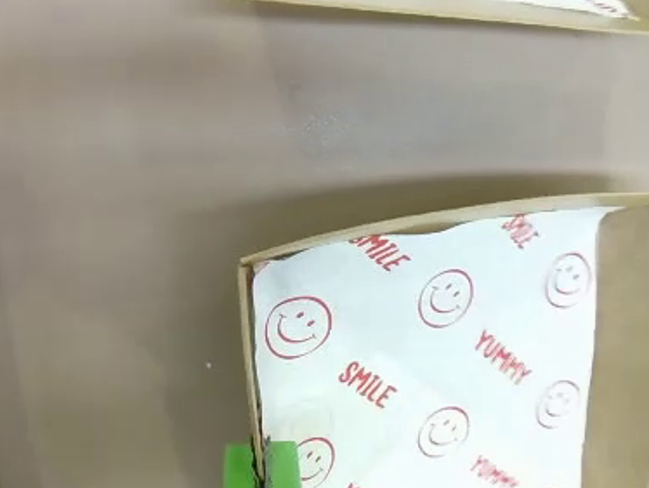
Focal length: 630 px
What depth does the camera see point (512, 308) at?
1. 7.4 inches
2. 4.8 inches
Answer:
1.
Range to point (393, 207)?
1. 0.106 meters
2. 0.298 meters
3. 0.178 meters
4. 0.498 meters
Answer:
3.
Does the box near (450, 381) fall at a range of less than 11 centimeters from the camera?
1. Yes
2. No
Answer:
2.
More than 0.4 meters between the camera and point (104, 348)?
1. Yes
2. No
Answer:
2.
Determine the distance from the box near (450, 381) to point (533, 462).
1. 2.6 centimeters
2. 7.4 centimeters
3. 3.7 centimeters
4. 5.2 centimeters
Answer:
4.
